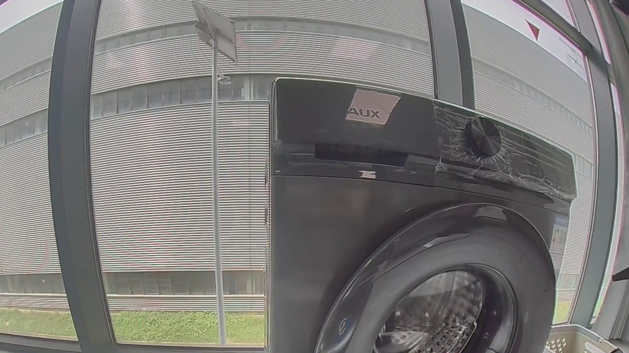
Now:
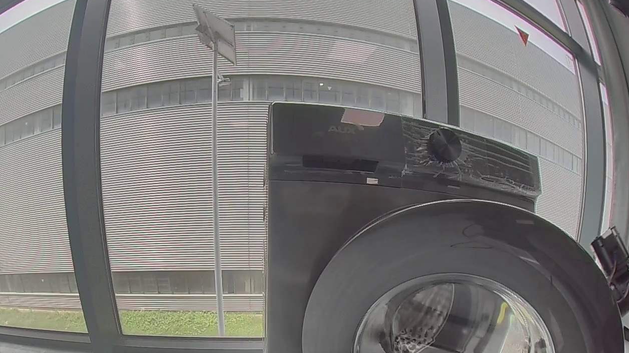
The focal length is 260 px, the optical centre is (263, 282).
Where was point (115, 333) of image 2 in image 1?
[107, 341]
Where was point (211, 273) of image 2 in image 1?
[212, 273]
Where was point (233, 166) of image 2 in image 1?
[234, 166]
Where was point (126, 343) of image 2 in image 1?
[119, 352]
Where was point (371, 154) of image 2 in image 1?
[395, 145]
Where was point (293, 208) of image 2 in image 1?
[302, 210]
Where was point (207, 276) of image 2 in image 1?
[208, 276]
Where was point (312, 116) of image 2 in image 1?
[324, 96]
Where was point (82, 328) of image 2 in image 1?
[74, 335]
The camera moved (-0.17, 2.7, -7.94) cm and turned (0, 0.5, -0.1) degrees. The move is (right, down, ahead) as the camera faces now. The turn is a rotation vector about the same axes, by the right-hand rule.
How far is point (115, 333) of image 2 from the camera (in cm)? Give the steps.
Same point in image 1: (107, 341)
Lens distortion: too large to triangulate
Estimated depth ~ 114.9 cm
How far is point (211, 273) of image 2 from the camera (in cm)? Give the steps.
Same point in image 1: (212, 273)
Lens distortion: small
Corrected for the turn = (212, 273) rotated by (0, -0.5, 0.1) degrees = (210, 273)
Shift in x = 210 - 211 = -1 px, too small to triangulate
Estimated depth ~ 111.0 cm
